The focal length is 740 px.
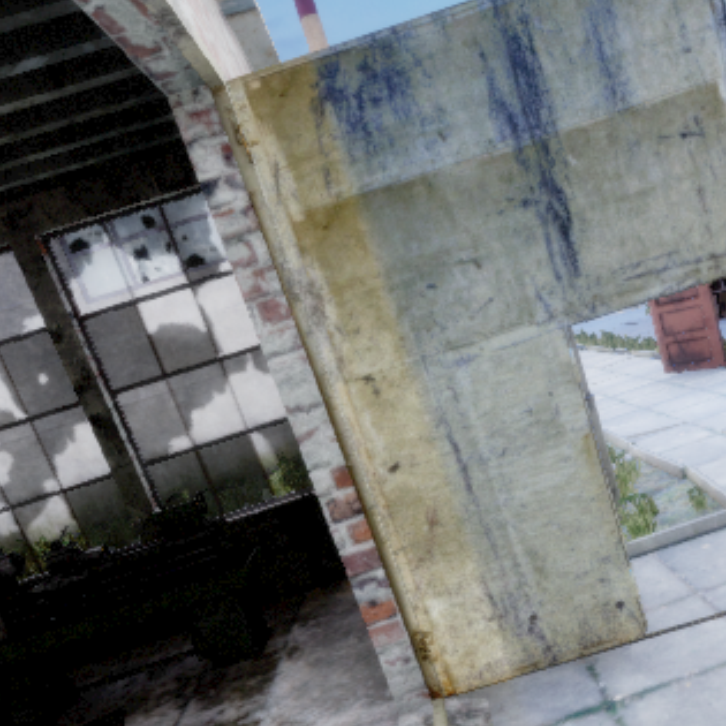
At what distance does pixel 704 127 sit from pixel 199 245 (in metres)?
31.3

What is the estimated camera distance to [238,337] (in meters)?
17.9

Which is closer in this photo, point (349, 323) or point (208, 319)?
point (349, 323)

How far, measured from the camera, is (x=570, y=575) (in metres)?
4.38

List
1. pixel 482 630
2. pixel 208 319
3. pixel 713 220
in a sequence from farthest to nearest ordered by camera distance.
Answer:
1. pixel 208 319
2. pixel 482 630
3. pixel 713 220

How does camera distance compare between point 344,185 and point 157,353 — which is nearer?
point 344,185

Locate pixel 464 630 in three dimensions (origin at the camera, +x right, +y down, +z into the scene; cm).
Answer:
(65, 171, 449)

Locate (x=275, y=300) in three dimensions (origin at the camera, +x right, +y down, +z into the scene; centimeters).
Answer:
(-47, -32, 452)

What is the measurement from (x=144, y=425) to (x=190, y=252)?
56.6 ft

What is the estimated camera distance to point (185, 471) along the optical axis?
1808cm

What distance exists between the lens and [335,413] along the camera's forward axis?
14.8 ft

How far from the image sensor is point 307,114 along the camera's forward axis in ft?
14.4

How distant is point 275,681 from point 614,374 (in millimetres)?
12382

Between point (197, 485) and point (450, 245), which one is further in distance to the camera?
point (197, 485)

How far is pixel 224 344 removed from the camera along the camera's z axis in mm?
17910

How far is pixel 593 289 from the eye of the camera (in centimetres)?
424

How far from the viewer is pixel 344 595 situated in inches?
289

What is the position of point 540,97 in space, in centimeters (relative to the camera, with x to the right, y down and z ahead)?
(100, -142, 422)

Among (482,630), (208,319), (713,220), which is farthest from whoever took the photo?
(208,319)

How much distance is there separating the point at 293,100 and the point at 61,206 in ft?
13.8

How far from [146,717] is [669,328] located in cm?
1102

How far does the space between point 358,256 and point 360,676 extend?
10.2 ft

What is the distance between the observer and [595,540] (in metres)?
4.34
